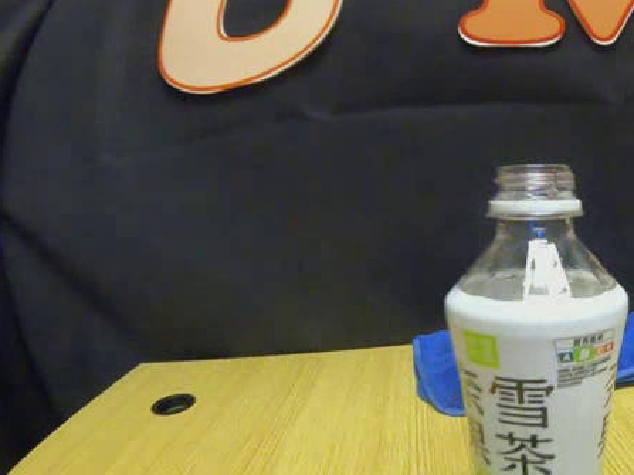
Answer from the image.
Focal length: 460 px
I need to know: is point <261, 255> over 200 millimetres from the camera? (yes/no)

yes

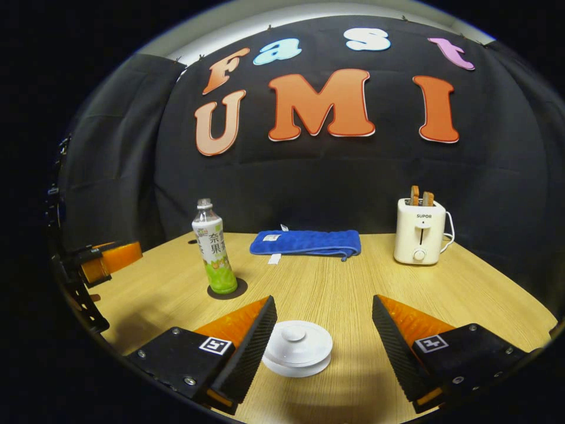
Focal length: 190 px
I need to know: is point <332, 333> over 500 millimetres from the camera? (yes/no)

no

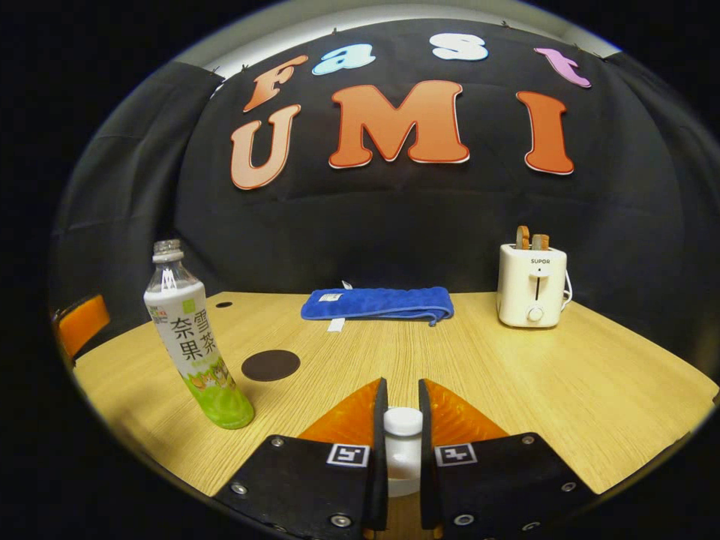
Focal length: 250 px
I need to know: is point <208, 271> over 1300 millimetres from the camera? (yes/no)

no

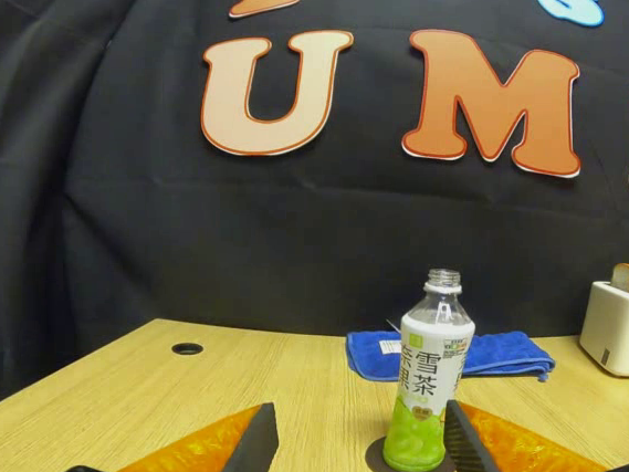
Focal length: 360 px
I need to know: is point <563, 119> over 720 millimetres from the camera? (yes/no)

no

